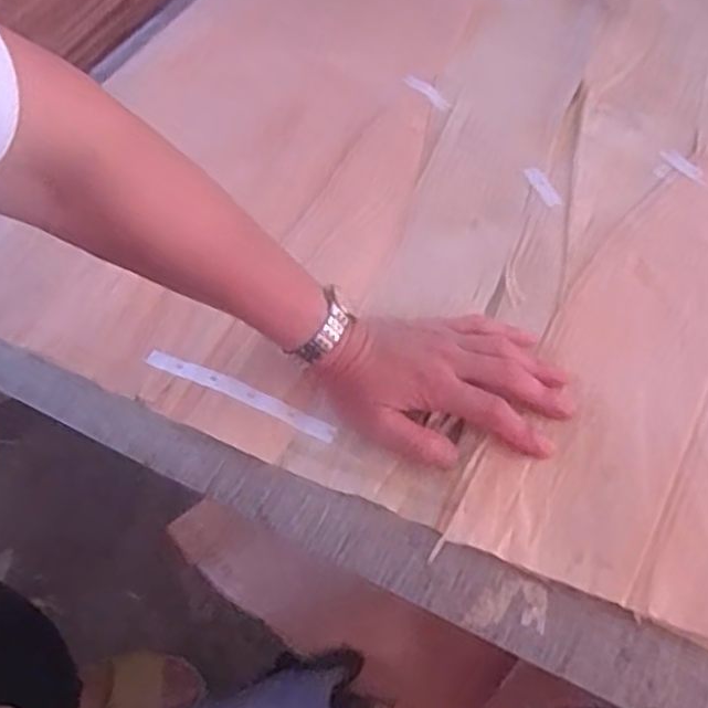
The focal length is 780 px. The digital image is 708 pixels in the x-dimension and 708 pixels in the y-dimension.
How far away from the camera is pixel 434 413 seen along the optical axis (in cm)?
52.4

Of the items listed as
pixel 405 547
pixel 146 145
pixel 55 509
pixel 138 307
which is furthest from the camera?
pixel 55 509

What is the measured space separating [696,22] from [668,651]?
23.17 inches

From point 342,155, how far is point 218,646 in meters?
0.830

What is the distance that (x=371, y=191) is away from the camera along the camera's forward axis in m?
0.661

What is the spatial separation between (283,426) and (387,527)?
0.101 metres

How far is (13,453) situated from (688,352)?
4.030 feet

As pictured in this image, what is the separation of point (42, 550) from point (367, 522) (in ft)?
3.219

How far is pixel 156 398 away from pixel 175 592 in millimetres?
797

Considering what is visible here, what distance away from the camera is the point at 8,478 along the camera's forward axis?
1.374 metres

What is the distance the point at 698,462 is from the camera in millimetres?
480

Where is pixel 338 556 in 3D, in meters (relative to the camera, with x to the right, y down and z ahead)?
(-0.010, 0.129, 0.496)

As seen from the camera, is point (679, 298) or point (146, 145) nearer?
point (146, 145)

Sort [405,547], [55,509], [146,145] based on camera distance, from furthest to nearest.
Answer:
[55,509]
[405,547]
[146,145]

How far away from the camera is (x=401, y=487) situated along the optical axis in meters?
0.511

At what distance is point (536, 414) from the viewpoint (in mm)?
516

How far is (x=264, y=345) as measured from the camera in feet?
1.883

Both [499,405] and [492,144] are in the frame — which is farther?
[492,144]

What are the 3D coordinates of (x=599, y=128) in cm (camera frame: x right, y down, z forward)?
(20.7, -19.1, 66.0)

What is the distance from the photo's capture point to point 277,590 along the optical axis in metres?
0.728

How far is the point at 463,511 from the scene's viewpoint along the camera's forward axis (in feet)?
1.575

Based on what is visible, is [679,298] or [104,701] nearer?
[679,298]

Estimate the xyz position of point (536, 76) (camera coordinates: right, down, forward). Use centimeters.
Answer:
(16.6, -25.3, 71.3)
